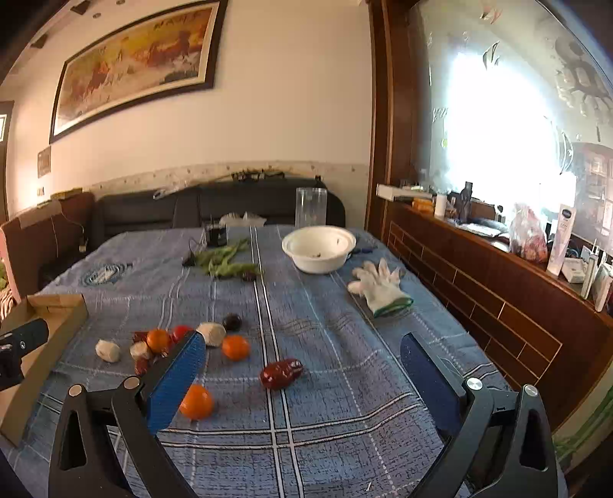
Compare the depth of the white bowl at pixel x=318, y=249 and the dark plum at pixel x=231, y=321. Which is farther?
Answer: white bowl
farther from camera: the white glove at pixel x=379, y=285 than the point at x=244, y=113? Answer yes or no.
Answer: No.
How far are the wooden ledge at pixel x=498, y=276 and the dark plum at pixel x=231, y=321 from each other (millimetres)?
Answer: 600
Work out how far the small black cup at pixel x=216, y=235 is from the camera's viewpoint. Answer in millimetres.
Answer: 580
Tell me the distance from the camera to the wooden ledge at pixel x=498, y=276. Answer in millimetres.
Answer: 436
